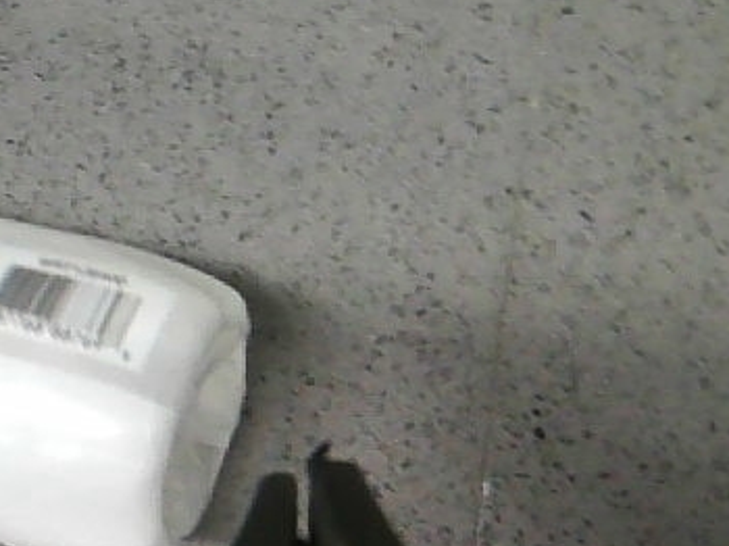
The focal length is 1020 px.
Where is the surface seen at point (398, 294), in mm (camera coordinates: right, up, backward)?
(9, -6, -283)

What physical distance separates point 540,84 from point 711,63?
0.156ft

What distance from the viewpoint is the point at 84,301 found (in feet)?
0.732

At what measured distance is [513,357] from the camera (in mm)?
276

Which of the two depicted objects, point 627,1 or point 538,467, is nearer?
point 538,467

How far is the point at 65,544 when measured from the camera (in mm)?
215

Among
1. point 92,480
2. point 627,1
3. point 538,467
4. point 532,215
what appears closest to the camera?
point 92,480

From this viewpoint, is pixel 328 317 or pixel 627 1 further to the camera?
pixel 627 1

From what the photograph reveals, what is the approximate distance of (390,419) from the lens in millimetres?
272

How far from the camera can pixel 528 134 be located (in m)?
0.297

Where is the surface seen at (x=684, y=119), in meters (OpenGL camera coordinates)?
(0.089, 0.043, -0.295)

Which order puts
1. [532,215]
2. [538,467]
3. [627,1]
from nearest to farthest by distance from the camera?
[538,467] < [532,215] < [627,1]

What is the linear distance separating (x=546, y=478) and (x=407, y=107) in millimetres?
112

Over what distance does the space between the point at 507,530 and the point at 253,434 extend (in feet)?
0.228

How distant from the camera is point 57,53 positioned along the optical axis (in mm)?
315

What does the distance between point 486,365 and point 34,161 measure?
0.146 m

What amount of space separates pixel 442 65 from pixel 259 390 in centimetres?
11.0

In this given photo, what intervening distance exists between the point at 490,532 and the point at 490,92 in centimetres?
12.4

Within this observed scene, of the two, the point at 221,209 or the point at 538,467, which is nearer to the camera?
the point at 538,467

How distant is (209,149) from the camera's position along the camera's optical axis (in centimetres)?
30.1

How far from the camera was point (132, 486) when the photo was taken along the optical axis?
0.207 m

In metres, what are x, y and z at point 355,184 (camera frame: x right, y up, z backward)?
(-0.003, 0.025, -0.295)

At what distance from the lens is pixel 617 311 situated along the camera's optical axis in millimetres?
278
